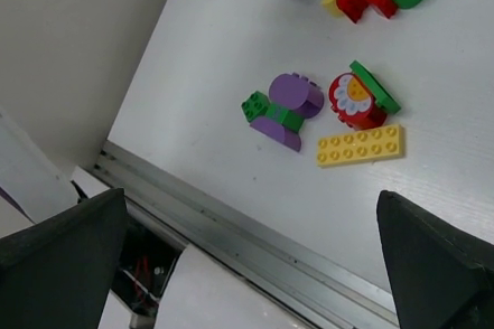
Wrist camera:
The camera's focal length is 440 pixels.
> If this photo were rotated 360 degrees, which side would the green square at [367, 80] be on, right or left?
Right
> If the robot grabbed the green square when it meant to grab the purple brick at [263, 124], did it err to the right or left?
Right
